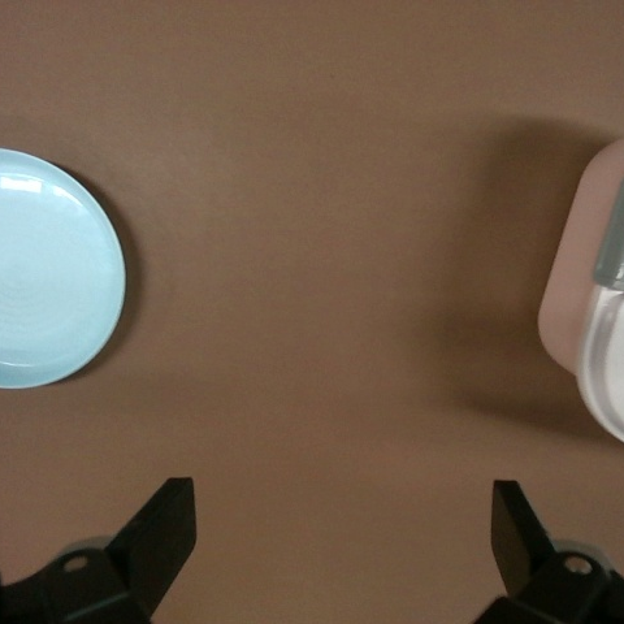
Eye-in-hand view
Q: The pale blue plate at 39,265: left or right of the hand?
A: Left
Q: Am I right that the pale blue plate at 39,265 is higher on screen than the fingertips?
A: Yes
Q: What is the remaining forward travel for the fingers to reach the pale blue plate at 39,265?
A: About 24.5cm
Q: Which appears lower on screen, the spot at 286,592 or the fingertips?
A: The spot at 286,592
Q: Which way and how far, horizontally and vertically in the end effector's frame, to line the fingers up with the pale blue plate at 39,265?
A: Left 25.9cm / up 8.3cm
